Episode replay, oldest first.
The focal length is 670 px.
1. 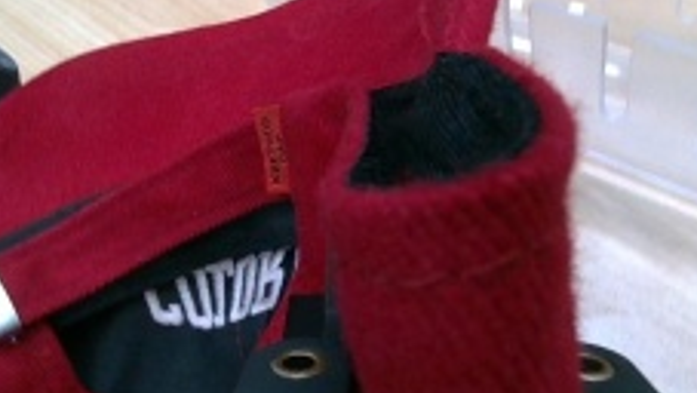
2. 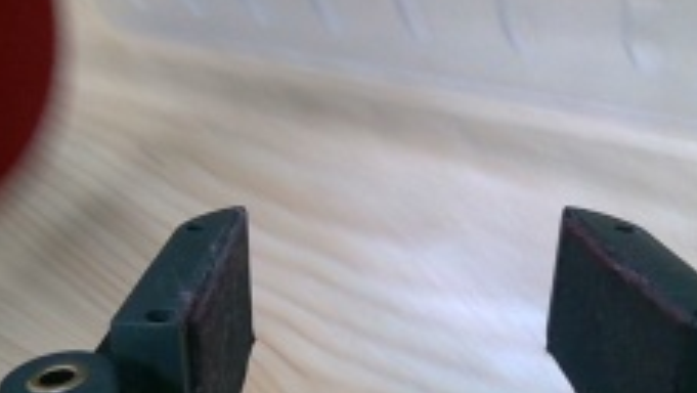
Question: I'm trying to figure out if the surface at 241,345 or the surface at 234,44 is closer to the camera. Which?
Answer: The surface at 241,345

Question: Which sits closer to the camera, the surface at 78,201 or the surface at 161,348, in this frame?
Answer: The surface at 161,348

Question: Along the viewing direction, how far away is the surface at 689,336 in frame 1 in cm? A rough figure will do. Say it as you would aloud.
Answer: Twenty-two centimetres

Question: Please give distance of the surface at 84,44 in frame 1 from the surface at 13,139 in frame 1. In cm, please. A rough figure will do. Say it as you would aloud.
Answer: Eighteen centimetres

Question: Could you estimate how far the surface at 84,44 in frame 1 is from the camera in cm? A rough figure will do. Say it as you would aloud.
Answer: Thirty-nine centimetres

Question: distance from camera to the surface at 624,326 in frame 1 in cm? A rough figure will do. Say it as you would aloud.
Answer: Twenty-three centimetres

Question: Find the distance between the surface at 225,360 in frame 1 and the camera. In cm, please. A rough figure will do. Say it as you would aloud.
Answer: Eighteen centimetres

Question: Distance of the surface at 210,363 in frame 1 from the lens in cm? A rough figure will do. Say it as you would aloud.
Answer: Eighteen centimetres

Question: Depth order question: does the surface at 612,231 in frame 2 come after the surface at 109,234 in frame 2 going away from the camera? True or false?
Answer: False

